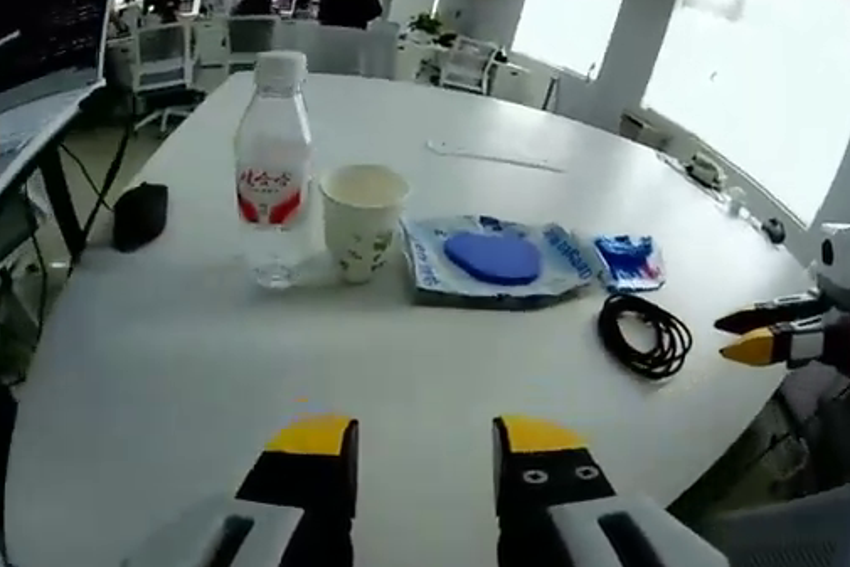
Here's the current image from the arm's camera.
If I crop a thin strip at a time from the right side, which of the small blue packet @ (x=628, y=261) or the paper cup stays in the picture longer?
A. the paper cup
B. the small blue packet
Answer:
A
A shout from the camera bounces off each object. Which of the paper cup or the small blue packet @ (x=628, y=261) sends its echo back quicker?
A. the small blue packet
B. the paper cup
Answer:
B
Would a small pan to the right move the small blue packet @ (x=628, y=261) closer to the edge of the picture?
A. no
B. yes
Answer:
A
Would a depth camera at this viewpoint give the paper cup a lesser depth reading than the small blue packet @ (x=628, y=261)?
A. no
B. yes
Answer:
B
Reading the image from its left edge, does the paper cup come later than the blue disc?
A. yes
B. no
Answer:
B
